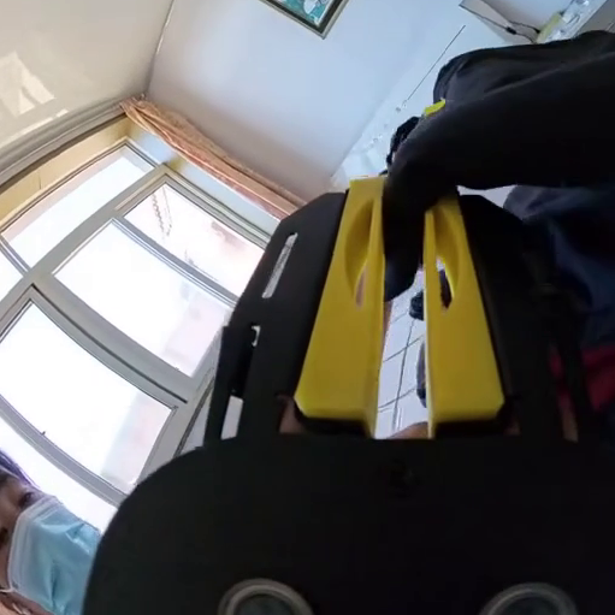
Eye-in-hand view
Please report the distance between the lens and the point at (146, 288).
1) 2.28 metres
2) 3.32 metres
1
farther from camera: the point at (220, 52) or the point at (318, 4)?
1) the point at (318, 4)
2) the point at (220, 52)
2
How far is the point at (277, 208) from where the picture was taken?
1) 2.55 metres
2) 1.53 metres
1
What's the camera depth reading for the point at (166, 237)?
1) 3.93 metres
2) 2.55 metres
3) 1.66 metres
2
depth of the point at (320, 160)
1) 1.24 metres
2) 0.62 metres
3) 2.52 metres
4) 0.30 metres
3
